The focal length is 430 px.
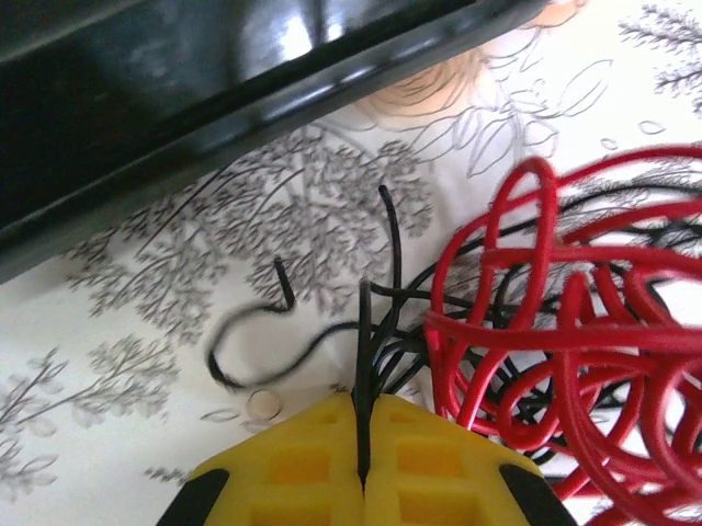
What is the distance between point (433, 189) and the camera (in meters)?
0.10

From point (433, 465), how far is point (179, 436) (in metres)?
0.06

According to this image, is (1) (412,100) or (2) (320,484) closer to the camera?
(2) (320,484)

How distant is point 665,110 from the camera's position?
4.39 inches

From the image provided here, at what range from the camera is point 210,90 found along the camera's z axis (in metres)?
0.06

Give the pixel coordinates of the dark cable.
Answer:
(363, 339)

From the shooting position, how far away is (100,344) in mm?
91

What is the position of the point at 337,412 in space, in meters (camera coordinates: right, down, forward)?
(-0.003, 0.029, 0.083)

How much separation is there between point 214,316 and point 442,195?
5.9cm

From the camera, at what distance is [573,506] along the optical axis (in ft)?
0.34

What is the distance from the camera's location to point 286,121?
0.07 m

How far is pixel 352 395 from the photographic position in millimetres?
94

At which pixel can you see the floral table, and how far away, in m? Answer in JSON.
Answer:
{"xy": [132, 329], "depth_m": 0.092}

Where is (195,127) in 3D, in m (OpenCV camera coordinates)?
(-0.024, -0.021, 0.064)

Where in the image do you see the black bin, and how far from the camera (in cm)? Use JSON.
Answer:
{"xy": [197, 99], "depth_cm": 6.3}

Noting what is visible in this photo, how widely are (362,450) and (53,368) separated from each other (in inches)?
2.70

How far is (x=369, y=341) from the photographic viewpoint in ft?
0.32

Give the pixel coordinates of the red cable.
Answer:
(570, 332)

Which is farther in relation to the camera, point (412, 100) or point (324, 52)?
point (412, 100)

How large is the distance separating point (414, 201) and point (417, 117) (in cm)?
2.0
